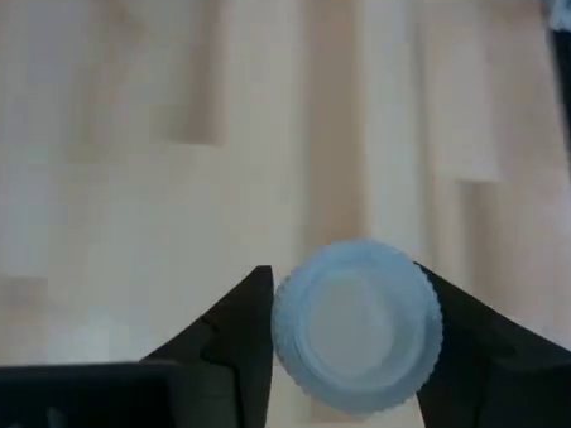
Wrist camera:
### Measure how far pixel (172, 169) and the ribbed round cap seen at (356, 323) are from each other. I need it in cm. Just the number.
18.2

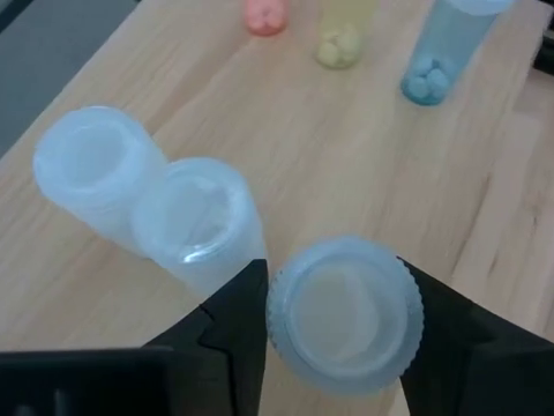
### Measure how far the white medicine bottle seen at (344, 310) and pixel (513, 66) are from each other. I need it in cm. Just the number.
17.3

